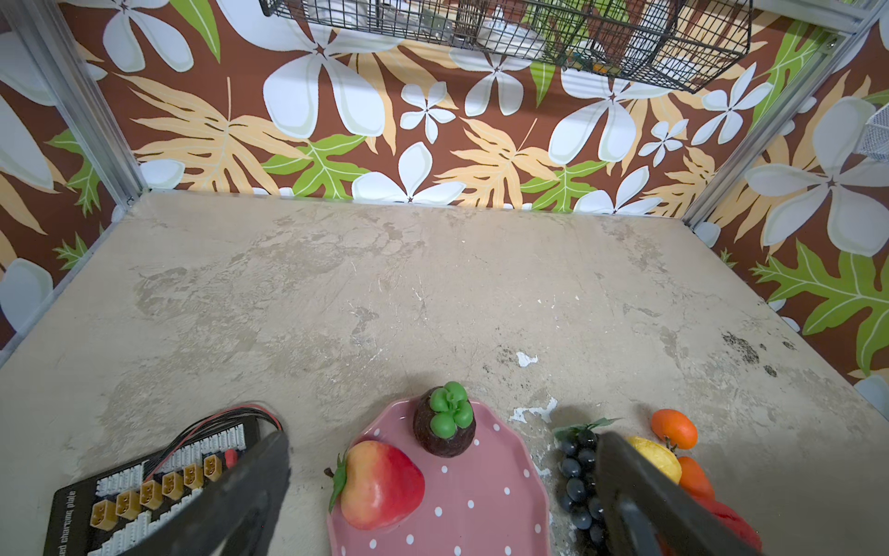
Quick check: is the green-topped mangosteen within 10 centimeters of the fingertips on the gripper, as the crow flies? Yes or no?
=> no
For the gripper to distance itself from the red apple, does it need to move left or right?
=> right
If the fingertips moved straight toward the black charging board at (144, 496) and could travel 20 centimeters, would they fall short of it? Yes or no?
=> yes
